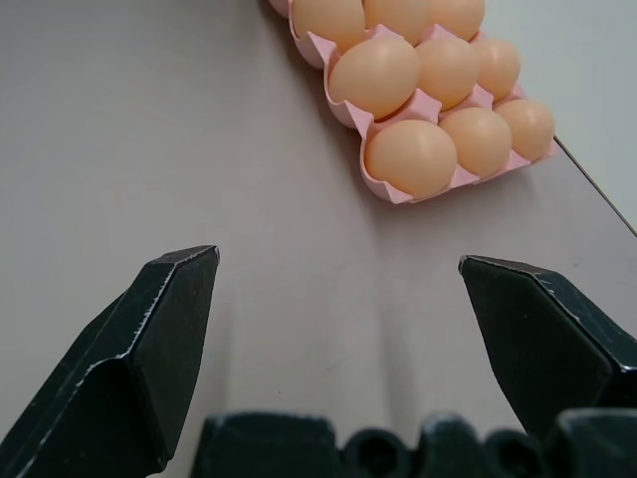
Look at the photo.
Input: In this picture, how far from the camera is the spot at pixel [409, 62]?
Output: 0.192 m
Input: Measure the straight-line distance from the spot at pixel [334, 152] to the spot at pixel [409, 62].
Output: 0.058 m
Input: depth of the spot at pixel [465, 276]
Output: 0.102 m
Input: how far is the spot at pixel [593, 325] from the spot at pixel [268, 205] in real life
Output: 0.140 m
Input: What's the range from the camera to the spot at pixel [334, 152]?
Output: 0.214 m
Input: How far does the camera sit from the spot at pixel [199, 274]?
Output: 0.087 m
Input: Give me the depth of the spot at pixel [593, 325].
Output: 0.063 m
Input: So how far is the spot at pixel [465, 276] from the spot at pixel [288, 226]?
Output: 0.095 m
